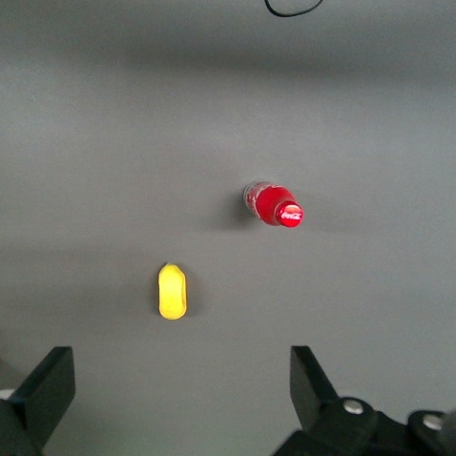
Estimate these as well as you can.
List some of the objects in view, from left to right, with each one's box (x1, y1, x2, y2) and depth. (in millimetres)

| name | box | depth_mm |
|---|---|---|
| yellow block | [158, 263, 187, 320] | 579 |
| red Coca-Cola bottle | [244, 181, 303, 228] | 467 |

